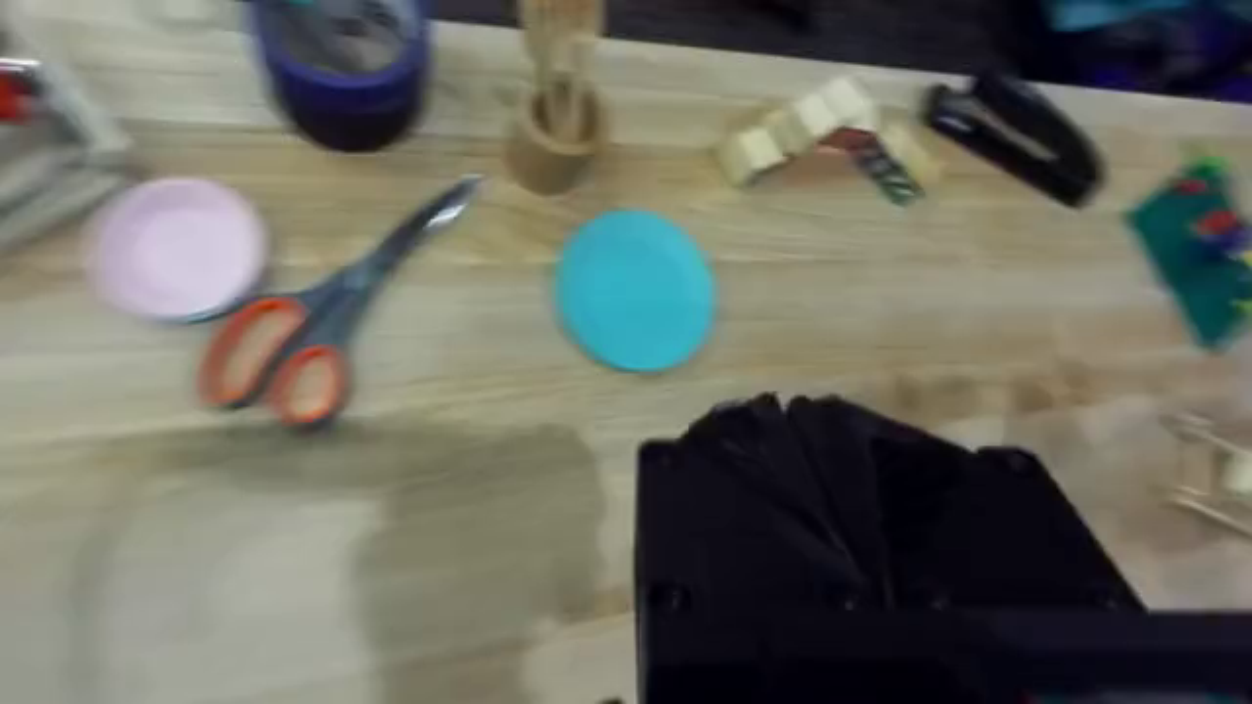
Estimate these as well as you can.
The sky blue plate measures 115mm across.
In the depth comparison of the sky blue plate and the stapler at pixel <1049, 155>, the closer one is the sky blue plate.
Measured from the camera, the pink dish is 395mm away.
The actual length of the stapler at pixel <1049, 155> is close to 161mm.
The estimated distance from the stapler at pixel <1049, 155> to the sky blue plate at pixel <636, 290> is 413mm.
